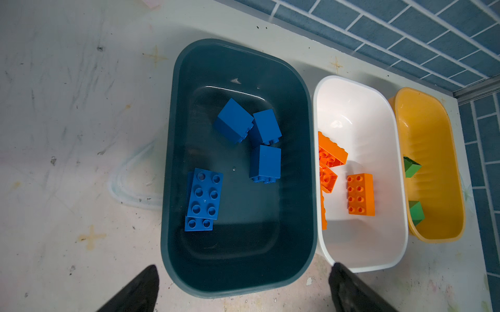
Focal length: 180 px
Nudge the small blue lego at pixel (233, 124) a little rightward in the picture: are the small orange studded plastic brick at pixel (360, 182) and the small blue lego at pixel (233, 124) then closer together or further apart?
1: further apart
2: closer together
2
Going left to right through the image, is the small blue lego at pixel (233, 124) the first of the small blue lego at pixel (233, 124) and the small orange studded plastic brick at pixel (360, 182) you would count?
1: no
2: yes
2
If the white tub at pixel (363, 242) had to be moved to sit on the centre marker, should it go right or left?
1: right
2: left
2
If the left half of the photo were blacked out, could you still see the white tub at pixel (363, 242)?
1: yes
2: no
1
